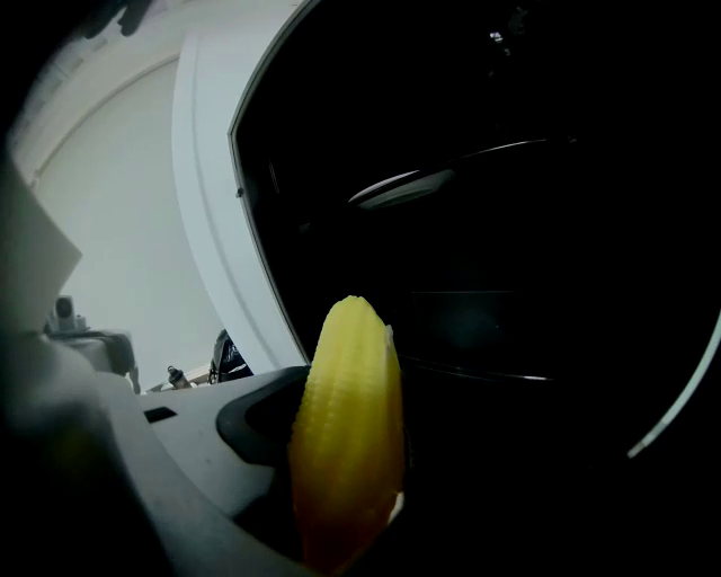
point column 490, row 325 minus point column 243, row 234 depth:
14.3 centimetres
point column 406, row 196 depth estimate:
22.2 centimetres
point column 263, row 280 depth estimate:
20.6 centimetres
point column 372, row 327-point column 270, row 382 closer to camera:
point column 270, row 382
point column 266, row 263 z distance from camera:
19.4 centimetres
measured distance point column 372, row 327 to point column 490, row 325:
38.1 centimetres
